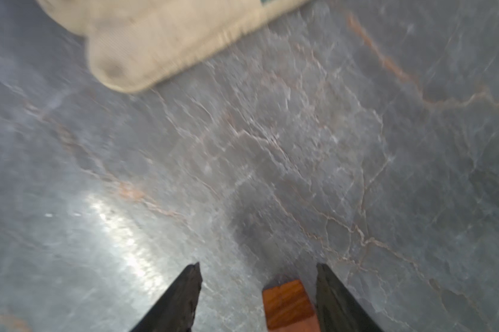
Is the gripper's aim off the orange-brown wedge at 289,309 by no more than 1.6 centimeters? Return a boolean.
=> false
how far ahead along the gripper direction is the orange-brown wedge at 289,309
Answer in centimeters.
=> 0.6 centimeters
